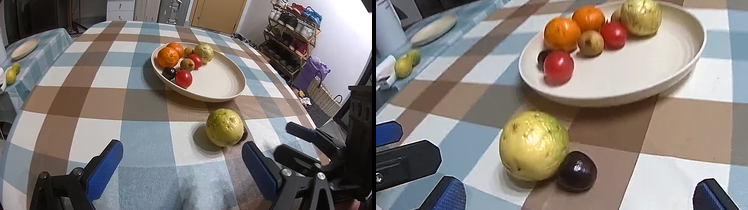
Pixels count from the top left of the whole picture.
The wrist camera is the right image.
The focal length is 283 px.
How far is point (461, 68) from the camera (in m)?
0.394
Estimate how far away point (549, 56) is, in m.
0.282
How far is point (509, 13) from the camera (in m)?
0.539
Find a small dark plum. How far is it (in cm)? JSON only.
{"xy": [577, 171], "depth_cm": 17.8}
